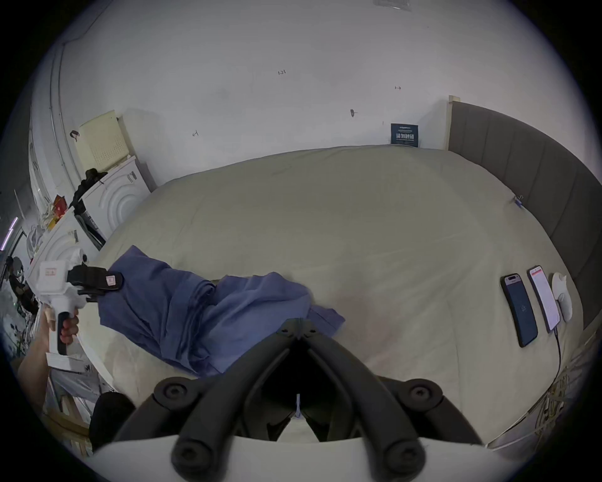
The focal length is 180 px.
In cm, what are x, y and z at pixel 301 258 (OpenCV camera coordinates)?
(0.0, 3.1, 33.0)

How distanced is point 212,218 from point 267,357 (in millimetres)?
518

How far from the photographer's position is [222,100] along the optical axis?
0.758 m

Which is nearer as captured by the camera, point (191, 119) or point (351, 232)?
point (351, 232)

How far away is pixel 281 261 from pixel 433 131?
3.822 ft

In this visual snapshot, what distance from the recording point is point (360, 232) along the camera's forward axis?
0.352 metres

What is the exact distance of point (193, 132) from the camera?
892 mm

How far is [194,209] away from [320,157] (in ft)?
1.879

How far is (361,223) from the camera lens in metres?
0.371

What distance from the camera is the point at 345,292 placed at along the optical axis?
26.5cm

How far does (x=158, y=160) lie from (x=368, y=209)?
154.9cm

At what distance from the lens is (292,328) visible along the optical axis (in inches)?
3.64

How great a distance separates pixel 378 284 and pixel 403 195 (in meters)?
0.299

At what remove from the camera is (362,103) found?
73.3cm

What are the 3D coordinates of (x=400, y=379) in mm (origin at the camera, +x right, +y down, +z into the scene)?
(126, 174, 157)

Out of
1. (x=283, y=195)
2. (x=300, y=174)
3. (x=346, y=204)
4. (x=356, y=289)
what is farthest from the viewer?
(x=300, y=174)

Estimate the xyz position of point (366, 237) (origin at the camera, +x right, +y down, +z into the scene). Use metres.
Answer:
(0.129, -0.008, 0.339)

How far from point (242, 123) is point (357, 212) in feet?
3.000

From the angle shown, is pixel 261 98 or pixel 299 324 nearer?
pixel 299 324

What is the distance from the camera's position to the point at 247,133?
90.4 cm

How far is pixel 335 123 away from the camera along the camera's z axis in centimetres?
83.5

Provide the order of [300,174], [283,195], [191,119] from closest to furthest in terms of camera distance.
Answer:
[283,195] → [300,174] → [191,119]

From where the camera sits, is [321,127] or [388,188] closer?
[388,188]
